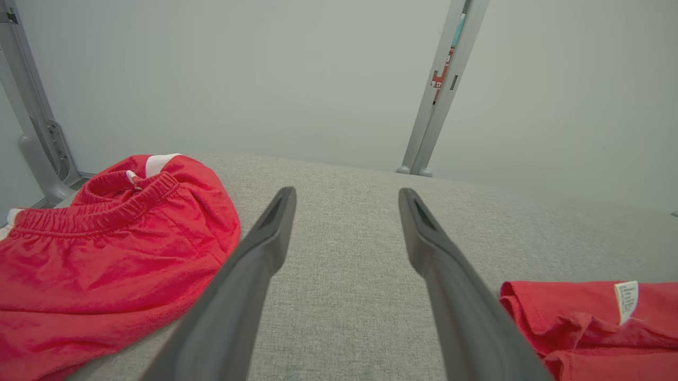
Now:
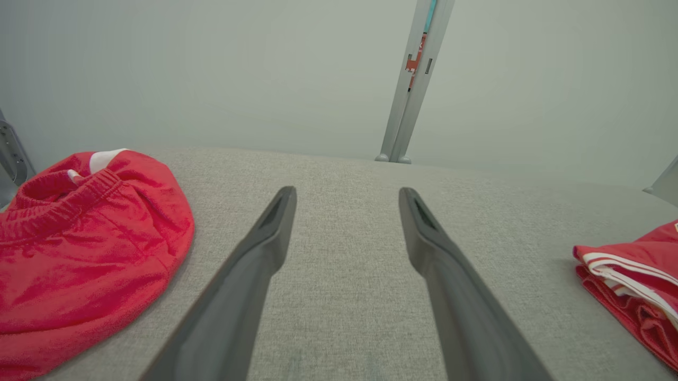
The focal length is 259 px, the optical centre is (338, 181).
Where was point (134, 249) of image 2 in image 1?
[190, 245]
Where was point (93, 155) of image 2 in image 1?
[149, 158]
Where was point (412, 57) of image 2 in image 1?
[438, 73]
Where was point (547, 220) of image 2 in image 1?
[571, 239]
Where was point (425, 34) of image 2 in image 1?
[452, 48]
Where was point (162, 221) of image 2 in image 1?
[212, 222]
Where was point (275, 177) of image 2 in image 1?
[308, 185]
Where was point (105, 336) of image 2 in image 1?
[167, 322]
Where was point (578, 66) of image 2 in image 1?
[606, 86]
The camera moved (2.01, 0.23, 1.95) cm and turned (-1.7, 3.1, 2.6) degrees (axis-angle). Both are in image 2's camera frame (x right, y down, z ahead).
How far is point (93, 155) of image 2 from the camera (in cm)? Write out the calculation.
Match in image 1: (149, 158)
Lens distortion: too large to triangulate
Depth ≈ 25.3 cm
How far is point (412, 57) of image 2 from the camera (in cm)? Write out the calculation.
Match in image 1: (438, 73)
Lens distortion: small
With the camera's turn undone = (438, 73) rotated by (1.7, -3.1, -2.6) degrees = (418, 62)
Disparity in x = 418 − 412 = 6 px, too small to triangulate
Depth ≈ 59.8 cm
